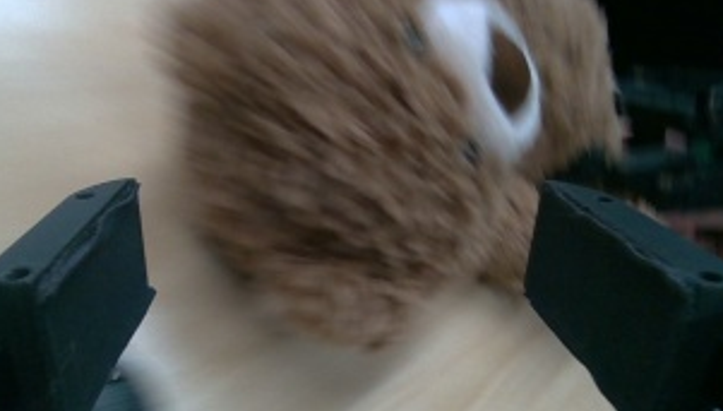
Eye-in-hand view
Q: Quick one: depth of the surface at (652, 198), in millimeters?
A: ~284mm
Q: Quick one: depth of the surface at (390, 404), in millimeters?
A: ~195mm
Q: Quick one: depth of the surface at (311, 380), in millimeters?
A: ~184mm
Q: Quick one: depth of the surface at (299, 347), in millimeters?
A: ~190mm
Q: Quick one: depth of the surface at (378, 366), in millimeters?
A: ~203mm
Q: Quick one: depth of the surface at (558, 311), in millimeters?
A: ~98mm
